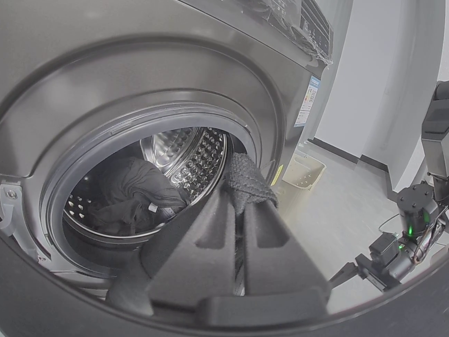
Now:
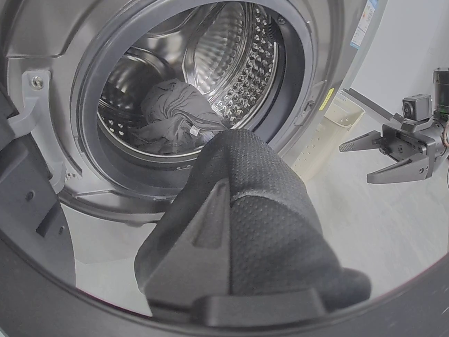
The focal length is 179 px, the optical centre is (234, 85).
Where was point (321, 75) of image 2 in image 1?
[267, 157]
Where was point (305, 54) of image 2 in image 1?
[247, 150]
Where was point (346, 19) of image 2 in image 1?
[287, 109]
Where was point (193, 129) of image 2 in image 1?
[151, 206]
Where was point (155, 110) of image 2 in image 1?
[113, 187]
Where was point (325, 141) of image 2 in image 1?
[287, 204]
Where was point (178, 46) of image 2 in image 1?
hidden
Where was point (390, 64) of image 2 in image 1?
[349, 112]
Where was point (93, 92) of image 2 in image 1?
[59, 203]
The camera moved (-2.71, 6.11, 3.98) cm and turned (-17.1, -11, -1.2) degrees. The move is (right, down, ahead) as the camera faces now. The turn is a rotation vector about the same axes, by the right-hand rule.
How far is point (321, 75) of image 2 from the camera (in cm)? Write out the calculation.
Match in image 1: (267, 157)
Lens distortion: too large to triangulate
Estimated depth ≈ 30.4 cm
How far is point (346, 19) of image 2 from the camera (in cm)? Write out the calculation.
Match in image 1: (287, 109)
Lens distortion: too large to triangulate
Estimated depth ≈ 25.0 cm
